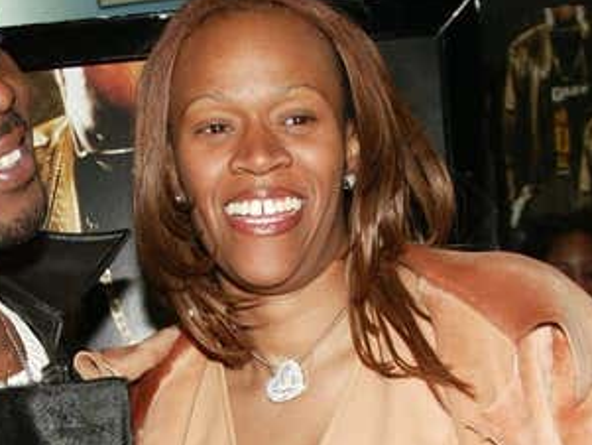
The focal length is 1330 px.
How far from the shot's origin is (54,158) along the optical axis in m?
2.48

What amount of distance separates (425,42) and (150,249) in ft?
2.17

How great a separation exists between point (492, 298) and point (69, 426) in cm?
62

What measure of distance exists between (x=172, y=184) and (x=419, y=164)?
1.21ft

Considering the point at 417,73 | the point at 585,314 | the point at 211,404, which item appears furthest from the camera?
the point at 417,73

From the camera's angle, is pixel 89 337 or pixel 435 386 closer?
pixel 435 386

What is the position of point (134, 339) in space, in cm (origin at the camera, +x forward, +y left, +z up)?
(253, 31, -22)

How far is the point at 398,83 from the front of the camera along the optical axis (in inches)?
93.0

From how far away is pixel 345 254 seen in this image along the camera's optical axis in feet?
6.43

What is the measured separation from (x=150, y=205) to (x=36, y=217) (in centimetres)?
18

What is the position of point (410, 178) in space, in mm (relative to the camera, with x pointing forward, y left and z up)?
(1974, -166, 65)

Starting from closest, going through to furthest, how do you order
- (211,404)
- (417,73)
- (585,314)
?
(585,314) < (211,404) < (417,73)

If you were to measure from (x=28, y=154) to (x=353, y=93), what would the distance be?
479 millimetres

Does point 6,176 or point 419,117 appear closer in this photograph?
point 6,176

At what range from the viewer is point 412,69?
2363 millimetres

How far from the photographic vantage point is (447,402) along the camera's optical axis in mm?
1743

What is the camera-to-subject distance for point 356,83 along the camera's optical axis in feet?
6.24

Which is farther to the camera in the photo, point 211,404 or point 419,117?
point 419,117

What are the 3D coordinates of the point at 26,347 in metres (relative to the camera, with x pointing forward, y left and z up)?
(2.11, 0.43, -0.20)

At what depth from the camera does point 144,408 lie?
201 centimetres

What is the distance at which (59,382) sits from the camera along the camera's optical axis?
1.97 meters

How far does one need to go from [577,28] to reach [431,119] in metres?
0.48

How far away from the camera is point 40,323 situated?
7.05 ft
